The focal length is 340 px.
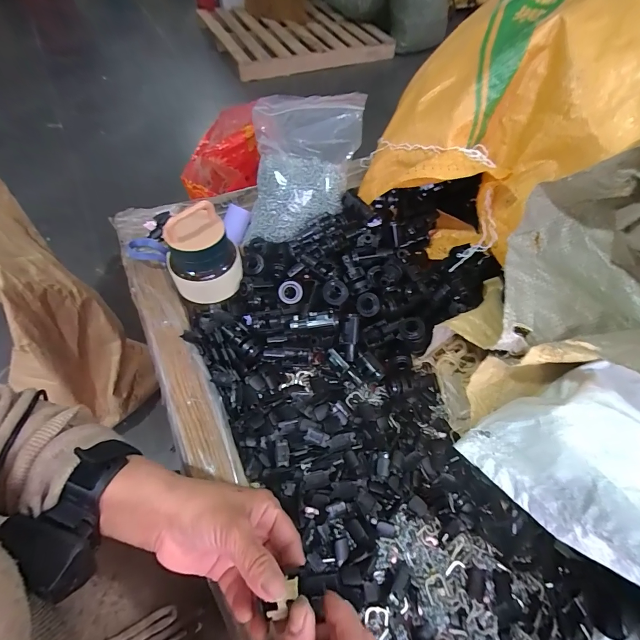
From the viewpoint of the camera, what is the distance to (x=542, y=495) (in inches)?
10.26

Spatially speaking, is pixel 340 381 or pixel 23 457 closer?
pixel 23 457

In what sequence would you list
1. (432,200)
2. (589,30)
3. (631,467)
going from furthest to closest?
(432,200) > (589,30) > (631,467)

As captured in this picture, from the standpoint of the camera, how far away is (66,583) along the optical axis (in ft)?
0.80

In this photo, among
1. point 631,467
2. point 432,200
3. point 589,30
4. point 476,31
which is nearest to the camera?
point 631,467

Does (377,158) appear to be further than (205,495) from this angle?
Yes

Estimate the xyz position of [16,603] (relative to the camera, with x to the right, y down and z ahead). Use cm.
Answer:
(-16.6, 15.5, 21.1)

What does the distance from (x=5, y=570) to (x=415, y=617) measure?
11.24 inches

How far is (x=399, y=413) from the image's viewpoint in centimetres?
36.6

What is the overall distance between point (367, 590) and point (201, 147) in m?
0.75

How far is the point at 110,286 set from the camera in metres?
1.39

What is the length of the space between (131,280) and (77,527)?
0.28 metres

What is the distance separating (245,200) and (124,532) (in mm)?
406

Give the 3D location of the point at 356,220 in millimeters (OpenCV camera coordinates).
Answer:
(48, -132, 439)

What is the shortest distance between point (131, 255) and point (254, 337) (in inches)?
8.07

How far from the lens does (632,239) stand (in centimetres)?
29.7

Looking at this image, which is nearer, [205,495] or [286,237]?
[205,495]

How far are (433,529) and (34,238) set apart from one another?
916mm

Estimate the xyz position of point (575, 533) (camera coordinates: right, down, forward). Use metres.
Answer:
(0.183, 0.151, 0.242)

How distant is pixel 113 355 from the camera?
898 millimetres

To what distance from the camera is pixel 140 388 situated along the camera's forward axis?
1.00m

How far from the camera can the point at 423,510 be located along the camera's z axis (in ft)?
1.05

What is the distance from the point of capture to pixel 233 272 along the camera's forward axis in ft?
1.31
